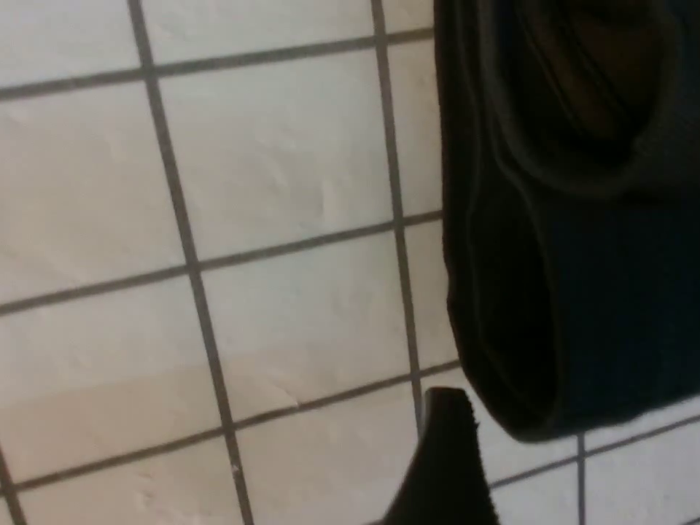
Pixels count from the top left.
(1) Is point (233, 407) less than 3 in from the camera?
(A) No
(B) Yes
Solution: A
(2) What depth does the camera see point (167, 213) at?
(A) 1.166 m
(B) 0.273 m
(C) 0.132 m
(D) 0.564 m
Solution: C
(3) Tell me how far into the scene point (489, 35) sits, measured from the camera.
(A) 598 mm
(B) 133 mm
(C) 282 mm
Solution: B
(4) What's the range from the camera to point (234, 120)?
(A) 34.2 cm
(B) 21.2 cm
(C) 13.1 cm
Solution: C
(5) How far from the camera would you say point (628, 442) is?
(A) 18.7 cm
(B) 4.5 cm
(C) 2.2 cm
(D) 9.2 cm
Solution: A
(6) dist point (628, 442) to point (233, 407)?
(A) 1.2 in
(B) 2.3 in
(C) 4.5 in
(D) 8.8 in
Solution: C
